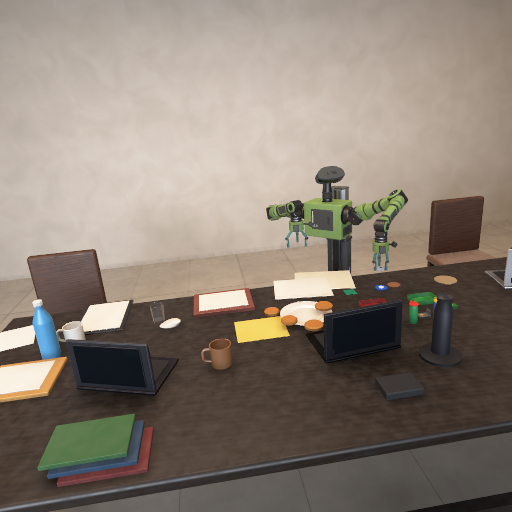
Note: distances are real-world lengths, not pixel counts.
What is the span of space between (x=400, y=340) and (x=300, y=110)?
3.861 metres

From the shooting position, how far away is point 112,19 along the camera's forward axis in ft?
14.523

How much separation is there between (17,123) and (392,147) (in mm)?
4424

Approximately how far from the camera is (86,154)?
4.815 metres

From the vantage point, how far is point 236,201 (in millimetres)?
5228

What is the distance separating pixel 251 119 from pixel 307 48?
1.010 meters

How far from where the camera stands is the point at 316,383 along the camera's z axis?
5.150ft

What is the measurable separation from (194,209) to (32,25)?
8.359ft

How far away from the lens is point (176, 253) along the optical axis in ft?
17.506

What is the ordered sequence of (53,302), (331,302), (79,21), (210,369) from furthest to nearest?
(79,21) > (53,302) > (331,302) > (210,369)

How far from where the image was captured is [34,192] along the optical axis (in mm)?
4870

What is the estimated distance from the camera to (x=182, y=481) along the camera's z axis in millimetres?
1211

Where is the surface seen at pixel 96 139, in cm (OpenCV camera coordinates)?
(-182.9, -133.6, 477.9)

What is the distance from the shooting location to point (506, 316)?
6.332 ft

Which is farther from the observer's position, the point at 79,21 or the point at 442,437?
the point at 79,21

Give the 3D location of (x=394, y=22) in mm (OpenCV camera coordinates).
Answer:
(1601, -2699, 4815)

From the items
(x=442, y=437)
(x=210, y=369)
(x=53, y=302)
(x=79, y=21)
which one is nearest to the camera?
(x=442, y=437)

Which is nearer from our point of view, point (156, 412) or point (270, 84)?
point (156, 412)

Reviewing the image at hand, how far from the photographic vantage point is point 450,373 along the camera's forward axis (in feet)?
5.137

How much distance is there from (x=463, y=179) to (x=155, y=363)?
203.66 inches

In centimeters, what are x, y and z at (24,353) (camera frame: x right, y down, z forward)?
(-108.0, 45.5, 194.3)

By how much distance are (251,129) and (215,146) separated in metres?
0.475

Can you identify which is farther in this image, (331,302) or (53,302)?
(53,302)
